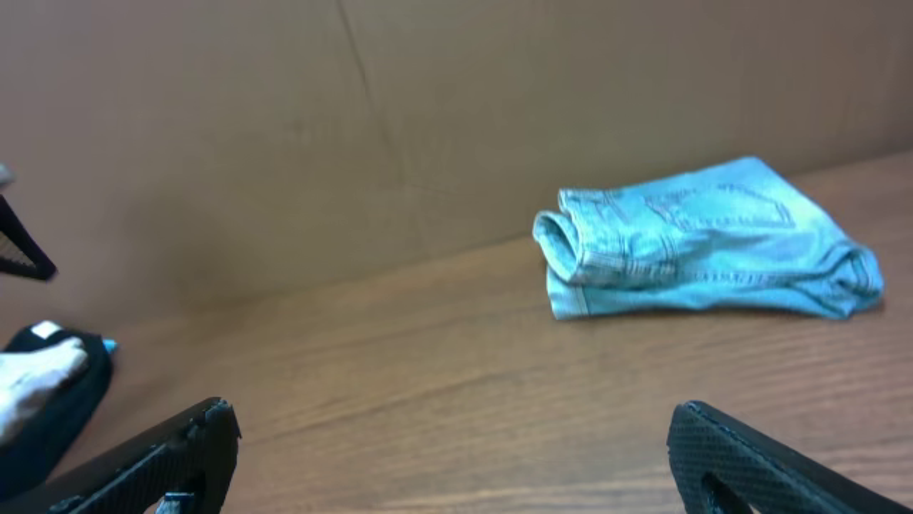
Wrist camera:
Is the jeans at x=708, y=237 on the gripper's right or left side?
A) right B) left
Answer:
A) right
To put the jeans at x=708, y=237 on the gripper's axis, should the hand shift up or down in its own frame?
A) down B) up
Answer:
A) down
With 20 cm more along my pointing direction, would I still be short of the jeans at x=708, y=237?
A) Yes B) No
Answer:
A) Yes
